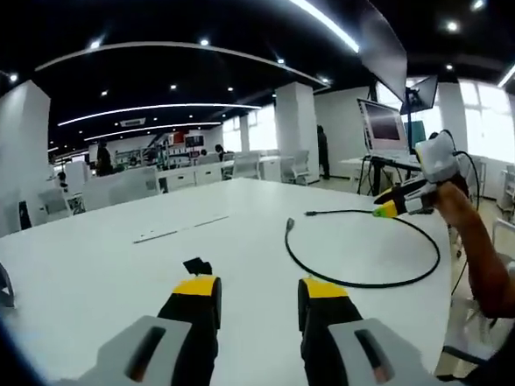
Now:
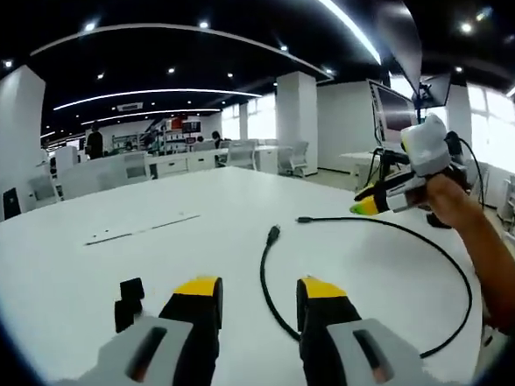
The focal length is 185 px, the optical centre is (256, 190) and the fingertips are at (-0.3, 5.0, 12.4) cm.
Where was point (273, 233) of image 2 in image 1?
[290, 224]
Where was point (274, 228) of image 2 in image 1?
[290, 219]
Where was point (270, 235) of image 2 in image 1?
[286, 224]
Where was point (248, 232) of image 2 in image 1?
[263, 234]
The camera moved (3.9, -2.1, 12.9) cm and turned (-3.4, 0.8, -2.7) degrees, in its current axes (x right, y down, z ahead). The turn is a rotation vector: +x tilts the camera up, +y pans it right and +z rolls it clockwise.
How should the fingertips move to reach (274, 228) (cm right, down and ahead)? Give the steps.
Same point in image 1: (290, 219)
Lens distortion: too large to triangulate
Estimated depth ≈ 31.4 cm
Right of the camera ≈ 3.2 cm
Down from the camera ≈ 6.4 cm
Offset = (right, down, depth) - fingertips = (3.2, 6.4, 31.4) - (-0.3, 5.0, 12.4) = (3.5, 1.4, 19.0) cm
Would closing now pinch that exact spot? no
